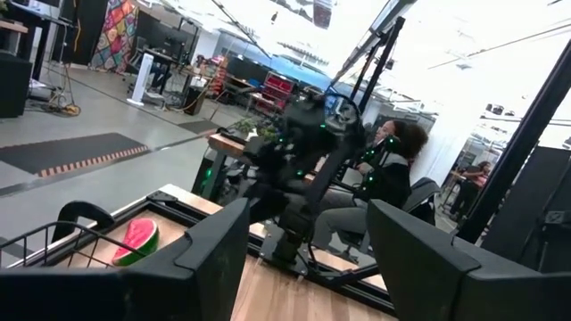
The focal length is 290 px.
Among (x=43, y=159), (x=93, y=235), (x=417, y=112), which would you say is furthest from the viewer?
(x=417, y=112)

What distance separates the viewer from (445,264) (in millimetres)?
63

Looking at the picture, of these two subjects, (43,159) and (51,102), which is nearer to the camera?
(43,159)

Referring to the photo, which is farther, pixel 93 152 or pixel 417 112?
pixel 417 112

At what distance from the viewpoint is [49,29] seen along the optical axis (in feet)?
11.537

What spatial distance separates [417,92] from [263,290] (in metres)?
5.206

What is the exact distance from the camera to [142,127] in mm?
4157

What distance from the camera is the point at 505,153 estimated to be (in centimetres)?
62.1

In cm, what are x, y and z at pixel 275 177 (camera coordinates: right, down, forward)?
(-2.1, 2.5, 49.1)

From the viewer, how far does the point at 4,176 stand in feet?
6.616

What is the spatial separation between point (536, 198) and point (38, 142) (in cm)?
452.2

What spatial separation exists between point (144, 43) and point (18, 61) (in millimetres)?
2940

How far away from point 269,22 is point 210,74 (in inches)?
60.01

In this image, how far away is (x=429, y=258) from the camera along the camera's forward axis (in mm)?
69

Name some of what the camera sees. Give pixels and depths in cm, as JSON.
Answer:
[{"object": "watermelon slice", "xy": [138, 241], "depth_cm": 56.4}]

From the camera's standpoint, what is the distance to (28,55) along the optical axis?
10.949 feet

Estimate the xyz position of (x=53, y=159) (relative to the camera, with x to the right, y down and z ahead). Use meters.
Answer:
(-2.025, -0.032, 2.467)

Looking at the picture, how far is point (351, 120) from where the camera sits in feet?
1.639
